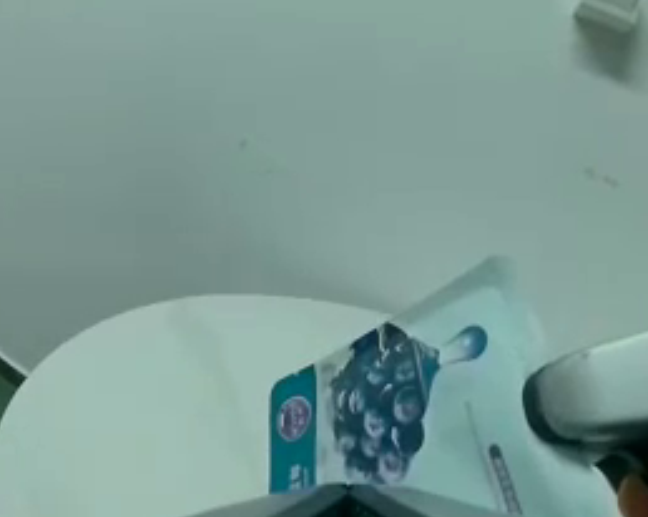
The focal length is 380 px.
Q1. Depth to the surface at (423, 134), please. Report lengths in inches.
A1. Around 22 in

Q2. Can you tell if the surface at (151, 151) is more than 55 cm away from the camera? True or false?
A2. True

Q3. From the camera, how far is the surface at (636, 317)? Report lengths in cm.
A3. Around 51 cm

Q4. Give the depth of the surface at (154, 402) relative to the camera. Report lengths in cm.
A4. Around 32 cm

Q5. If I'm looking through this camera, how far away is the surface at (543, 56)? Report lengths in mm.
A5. Around 475 mm

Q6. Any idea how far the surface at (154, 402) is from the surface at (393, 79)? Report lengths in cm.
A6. Around 54 cm

